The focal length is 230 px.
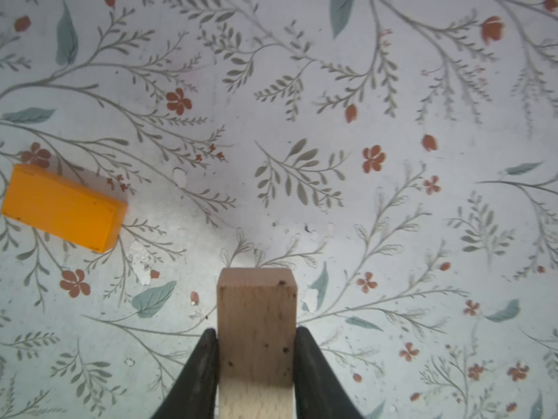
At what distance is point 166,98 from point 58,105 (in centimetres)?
6.3

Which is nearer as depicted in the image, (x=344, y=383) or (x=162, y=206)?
(x=162, y=206)

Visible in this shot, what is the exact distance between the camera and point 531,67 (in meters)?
0.168

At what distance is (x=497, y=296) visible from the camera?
0.189m

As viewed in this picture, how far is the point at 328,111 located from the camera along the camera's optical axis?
0.498 ft

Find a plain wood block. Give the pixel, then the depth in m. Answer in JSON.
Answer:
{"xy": [256, 326], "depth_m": 0.087}

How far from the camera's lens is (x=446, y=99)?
0.163 metres

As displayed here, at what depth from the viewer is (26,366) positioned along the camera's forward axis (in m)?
0.143

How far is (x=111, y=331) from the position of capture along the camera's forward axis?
0.489ft

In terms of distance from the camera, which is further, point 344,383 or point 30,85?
point 344,383

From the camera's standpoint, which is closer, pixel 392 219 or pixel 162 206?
pixel 162 206

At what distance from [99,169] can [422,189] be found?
0.209 m

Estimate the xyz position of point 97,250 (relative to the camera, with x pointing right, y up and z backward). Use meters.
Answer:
(-0.106, -0.022, -0.128)

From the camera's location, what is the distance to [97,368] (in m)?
0.151

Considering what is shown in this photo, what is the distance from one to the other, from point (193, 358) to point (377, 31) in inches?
7.40

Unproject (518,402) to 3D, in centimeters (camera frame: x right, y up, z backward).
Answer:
(18.6, -14.1, -20.5)

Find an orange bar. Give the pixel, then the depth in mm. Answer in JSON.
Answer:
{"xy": [62, 207], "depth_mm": 123}

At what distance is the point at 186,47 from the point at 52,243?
0.140m

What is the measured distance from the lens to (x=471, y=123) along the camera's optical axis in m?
0.167
